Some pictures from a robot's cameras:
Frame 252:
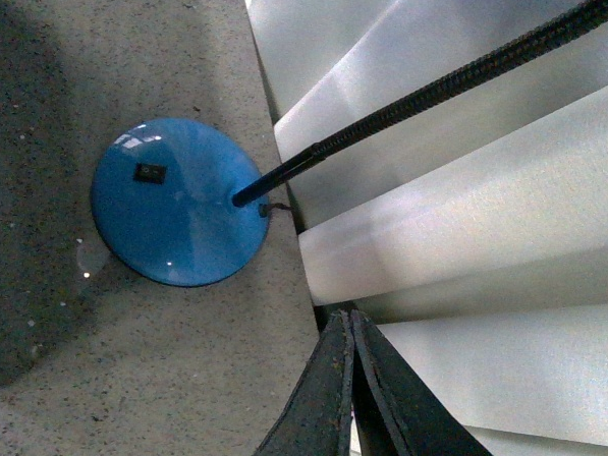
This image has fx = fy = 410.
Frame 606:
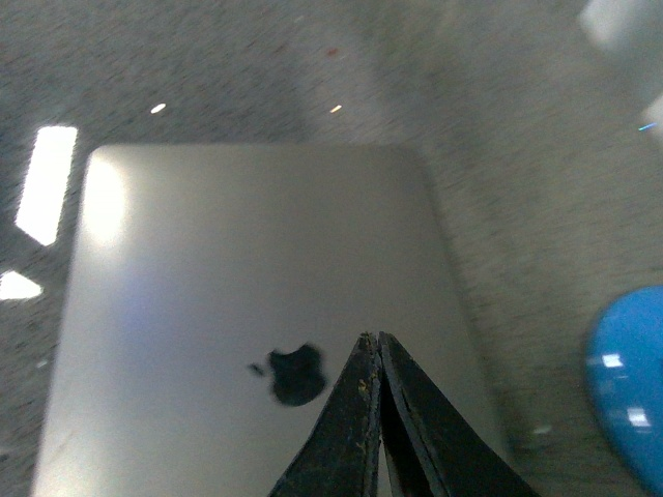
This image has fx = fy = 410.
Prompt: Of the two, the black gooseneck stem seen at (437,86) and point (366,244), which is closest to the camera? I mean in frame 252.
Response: the black gooseneck stem seen at (437,86)

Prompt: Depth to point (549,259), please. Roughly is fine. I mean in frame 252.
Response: 0.21 metres

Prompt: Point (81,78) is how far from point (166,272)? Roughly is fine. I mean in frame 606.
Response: 0.17 metres

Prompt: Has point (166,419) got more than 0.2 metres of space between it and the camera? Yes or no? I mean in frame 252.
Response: yes

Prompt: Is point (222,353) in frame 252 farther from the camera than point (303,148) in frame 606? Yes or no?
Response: yes

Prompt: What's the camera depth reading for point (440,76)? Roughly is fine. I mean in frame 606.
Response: 0.33 metres

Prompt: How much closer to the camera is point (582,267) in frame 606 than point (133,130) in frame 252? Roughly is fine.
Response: 0.05 metres

